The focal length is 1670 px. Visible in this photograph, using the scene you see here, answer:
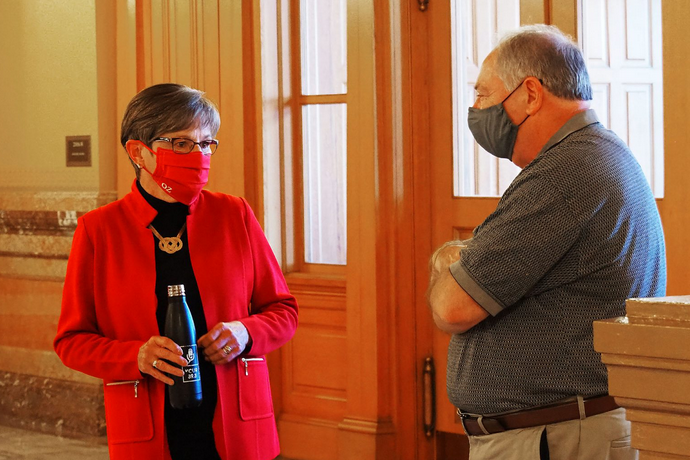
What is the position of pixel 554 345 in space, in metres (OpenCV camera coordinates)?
(0.43, 0.24, 3.40)

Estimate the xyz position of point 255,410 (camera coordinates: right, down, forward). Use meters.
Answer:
(-0.22, 0.44, 4.03)

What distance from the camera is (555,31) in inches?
146

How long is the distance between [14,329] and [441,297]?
6.81m

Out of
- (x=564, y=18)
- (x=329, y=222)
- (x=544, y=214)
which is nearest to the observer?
(x=544, y=214)

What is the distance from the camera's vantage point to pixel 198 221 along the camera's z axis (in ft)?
13.5

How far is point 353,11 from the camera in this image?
25.5 ft

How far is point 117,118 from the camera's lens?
366 inches

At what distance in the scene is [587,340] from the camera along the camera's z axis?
3372 mm

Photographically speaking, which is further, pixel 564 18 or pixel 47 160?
pixel 47 160

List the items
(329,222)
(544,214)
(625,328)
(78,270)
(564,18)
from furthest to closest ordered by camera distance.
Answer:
(329,222) → (564,18) → (78,270) → (544,214) → (625,328)

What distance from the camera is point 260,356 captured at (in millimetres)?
4125

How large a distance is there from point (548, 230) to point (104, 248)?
1187 mm

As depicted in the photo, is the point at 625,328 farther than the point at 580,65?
No

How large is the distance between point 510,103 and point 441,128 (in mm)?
3993

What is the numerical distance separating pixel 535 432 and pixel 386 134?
4322 mm

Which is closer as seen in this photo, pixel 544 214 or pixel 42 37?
pixel 544 214

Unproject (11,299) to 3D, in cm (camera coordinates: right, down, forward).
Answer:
(-199, 41, 992)

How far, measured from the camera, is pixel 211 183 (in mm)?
8587

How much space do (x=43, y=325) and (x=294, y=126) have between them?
7.04 feet

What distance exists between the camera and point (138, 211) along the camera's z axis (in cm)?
404

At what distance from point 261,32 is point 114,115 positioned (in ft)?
4.45

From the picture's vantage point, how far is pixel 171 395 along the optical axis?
12.2 ft
